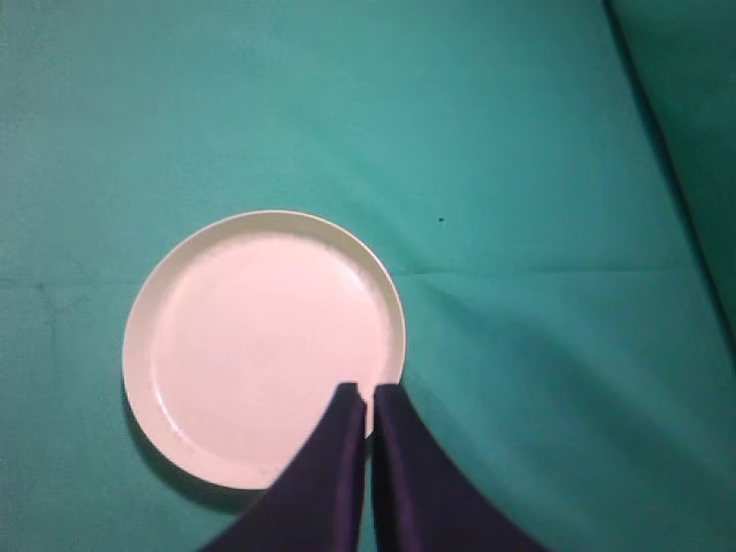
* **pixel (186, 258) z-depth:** 16 in
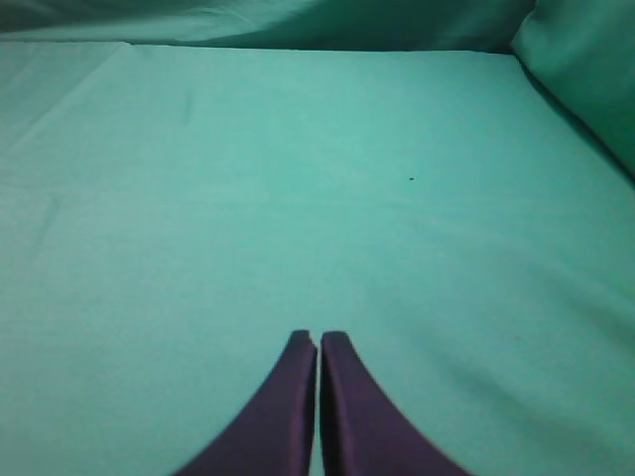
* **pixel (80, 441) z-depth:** 9 in
